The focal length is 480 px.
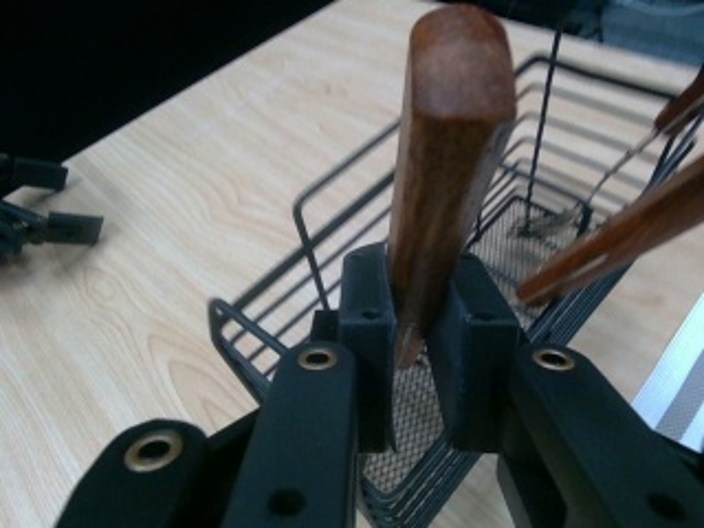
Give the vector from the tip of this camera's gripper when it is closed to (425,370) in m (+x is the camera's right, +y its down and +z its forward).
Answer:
(0.032, 0.053, 0.161)

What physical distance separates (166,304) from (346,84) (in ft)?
0.932

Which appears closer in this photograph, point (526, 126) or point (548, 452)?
point (548, 452)

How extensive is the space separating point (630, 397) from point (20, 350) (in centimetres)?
38.3

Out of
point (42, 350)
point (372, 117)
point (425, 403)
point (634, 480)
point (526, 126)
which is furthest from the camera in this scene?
point (372, 117)

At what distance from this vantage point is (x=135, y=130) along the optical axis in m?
0.485

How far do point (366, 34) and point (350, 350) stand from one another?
0.542m

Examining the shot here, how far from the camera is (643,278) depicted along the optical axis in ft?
0.960

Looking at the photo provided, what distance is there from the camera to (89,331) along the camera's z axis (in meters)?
0.331

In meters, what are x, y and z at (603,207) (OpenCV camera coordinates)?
(0.174, -0.039, 0.326)

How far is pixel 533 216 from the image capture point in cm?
33.3

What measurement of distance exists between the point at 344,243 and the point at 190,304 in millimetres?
116

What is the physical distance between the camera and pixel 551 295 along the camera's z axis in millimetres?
150

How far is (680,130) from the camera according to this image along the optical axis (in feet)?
0.648

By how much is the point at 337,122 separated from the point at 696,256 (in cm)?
30.2

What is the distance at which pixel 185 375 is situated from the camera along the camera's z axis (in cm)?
29.8

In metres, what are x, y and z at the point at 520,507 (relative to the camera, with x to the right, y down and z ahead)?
(0.025, 0.036, 0.071)

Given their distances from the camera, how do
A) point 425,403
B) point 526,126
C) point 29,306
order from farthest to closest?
point 526,126, point 29,306, point 425,403

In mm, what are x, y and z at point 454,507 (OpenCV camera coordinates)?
(50, 118, 230)

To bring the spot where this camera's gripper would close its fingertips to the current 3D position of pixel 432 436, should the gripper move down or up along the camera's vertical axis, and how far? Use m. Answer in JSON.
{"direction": "down", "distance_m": 0.083}

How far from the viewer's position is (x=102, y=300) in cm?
34.7

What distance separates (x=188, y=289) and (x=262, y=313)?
2.81 inches

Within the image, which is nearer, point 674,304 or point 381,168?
point 674,304

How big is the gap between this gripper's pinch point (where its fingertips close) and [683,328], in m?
0.239

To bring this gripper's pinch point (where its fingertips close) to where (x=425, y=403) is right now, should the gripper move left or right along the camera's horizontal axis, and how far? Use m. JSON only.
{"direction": "right", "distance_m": 0.030}

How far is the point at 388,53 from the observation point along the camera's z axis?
50.9 cm

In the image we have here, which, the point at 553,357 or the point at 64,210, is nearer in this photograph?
the point at 553,357
